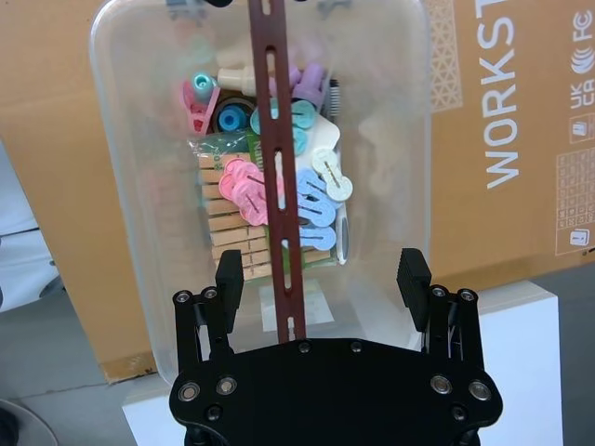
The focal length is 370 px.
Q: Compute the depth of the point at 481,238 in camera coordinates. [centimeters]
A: 42.4 centimeters
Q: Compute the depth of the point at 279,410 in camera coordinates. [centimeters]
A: 10.2 centimeters
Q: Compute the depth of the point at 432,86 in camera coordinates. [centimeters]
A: 37.4 centimeters
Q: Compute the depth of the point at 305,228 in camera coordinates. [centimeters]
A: 35.4 centimeters
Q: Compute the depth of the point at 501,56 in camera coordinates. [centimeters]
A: 37.2 centimeters
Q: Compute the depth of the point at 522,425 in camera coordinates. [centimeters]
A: 45.2 centimeters
